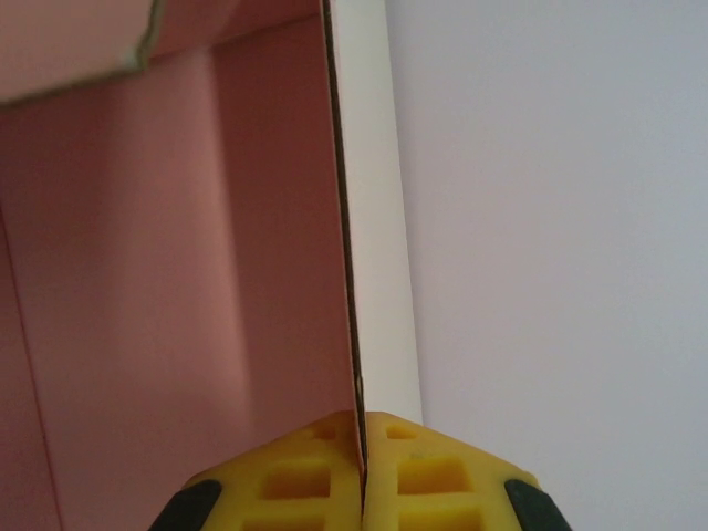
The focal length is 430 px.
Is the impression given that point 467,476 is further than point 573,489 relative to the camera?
No

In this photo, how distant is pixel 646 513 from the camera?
0.486 m

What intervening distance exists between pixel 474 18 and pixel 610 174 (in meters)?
0.235

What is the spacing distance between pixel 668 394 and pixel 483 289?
0.223 m

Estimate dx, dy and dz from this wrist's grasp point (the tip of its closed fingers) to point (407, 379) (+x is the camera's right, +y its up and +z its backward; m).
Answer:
(0.059, -0.098, -0.408)

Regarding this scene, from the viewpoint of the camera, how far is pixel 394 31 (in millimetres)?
529

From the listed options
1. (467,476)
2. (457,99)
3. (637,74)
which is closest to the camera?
(467,476)

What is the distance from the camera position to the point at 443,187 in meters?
0.533

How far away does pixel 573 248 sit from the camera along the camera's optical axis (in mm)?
484

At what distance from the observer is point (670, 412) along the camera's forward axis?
1.524ft

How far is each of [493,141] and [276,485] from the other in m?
0.501

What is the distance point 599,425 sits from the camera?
19.53 inches

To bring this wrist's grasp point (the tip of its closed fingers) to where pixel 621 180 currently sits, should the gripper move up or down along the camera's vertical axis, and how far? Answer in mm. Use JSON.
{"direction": "up", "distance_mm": 125}

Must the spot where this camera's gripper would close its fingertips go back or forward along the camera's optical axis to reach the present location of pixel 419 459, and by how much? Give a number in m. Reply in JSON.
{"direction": "back", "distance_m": 0.023}

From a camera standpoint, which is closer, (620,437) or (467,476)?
(467,476)

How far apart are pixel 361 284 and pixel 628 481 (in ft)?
1.318

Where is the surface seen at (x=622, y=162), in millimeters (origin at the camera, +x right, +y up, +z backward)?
(283, 109, -454)

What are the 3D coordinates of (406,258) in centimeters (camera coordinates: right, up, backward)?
(6.1, 0.8, -52.4)

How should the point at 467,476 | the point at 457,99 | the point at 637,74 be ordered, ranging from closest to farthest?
1. the point at 467,476
2. the point at 637,74
3. the point at 457,99

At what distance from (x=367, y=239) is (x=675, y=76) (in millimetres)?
349

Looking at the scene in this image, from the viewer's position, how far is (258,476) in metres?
0.067

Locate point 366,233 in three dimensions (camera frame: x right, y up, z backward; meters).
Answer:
(0.010, 0.028, -0.396)

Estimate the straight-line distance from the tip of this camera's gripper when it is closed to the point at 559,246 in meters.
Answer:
0.463

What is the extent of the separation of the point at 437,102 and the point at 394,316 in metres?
0.266

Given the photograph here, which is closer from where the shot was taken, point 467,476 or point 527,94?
point 467,476

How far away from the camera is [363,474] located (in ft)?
0.218

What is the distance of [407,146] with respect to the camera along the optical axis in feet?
1.778
